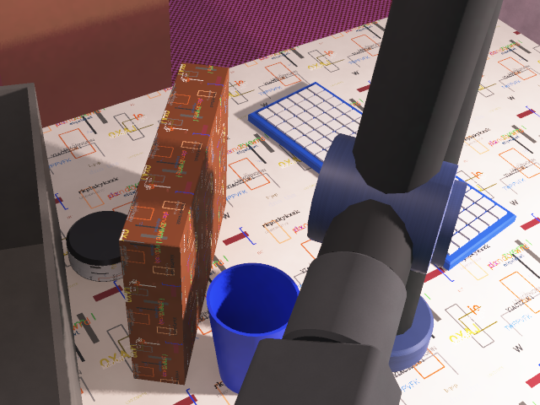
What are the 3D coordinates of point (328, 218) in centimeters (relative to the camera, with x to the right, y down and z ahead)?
(3.9, 1.1, 54.2)

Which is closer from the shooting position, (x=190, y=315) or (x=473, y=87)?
(x=473, y=87)

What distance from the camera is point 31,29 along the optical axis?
1938mm

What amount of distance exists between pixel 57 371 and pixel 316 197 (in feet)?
0.699

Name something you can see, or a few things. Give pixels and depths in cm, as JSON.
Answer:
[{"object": "can", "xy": [96, 245], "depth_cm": 88.6}, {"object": "cup", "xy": [247, 311], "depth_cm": 80.9}]

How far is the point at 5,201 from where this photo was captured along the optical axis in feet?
2.856

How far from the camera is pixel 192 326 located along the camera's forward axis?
0.811m

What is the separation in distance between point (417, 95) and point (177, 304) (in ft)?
1.064

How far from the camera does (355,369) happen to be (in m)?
0.442

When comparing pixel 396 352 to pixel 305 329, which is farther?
pixel 396 352

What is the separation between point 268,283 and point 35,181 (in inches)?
11.09

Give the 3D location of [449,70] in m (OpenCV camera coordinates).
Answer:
(0.107, -0.079, 0.480)

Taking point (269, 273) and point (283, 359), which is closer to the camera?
point (283, 359)

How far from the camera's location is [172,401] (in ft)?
2.590

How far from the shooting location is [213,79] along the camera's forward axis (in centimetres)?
84.0

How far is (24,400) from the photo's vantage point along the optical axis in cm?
77.8

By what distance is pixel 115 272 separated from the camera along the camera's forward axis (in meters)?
0.884

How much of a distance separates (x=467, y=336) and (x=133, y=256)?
39.0cm
